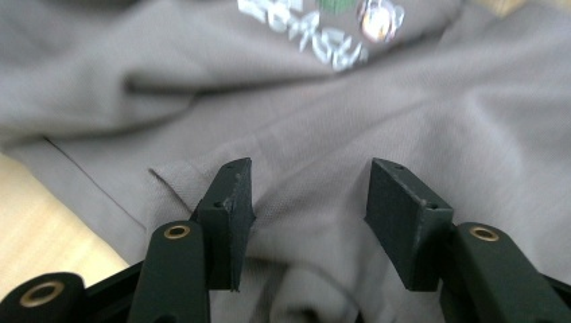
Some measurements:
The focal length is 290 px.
Q: which is nearer, the spot at (57, 129) or the spot at (19, 220)
A: The spot at (57, 129)
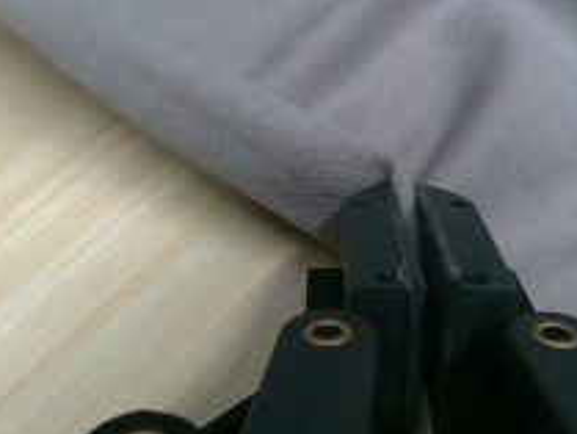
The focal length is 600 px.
Q: which is nearer, the spot at (266, 382) or the spot at (291, 64)
A: The spot at (266, 382)
